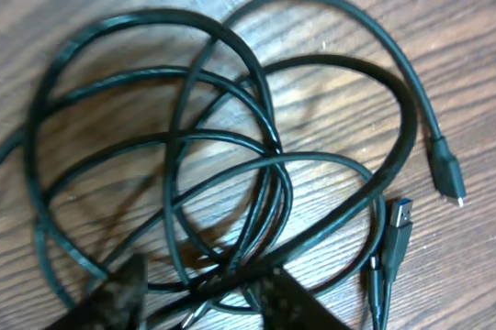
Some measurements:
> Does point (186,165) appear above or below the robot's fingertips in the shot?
above
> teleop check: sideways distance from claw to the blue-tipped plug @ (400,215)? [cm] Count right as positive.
10.3
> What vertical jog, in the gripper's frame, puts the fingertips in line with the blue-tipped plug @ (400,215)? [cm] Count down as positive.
2.1
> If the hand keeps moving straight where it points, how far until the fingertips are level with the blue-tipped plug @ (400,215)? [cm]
5.9
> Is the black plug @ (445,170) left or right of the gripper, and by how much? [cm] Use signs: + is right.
12.4
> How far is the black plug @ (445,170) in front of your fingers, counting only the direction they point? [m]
0.066
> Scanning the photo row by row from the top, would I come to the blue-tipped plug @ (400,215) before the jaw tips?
yes
